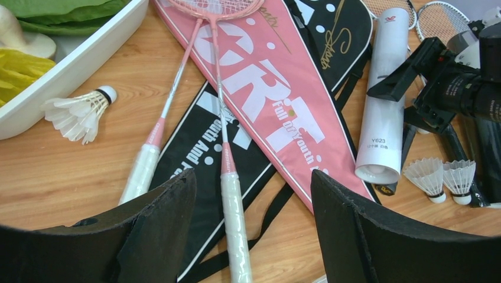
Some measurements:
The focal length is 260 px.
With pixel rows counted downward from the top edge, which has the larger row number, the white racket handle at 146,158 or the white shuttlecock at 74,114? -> the white racket handle
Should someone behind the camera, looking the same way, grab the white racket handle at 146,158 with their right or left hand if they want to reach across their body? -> right
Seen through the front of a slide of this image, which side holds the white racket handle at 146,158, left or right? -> left
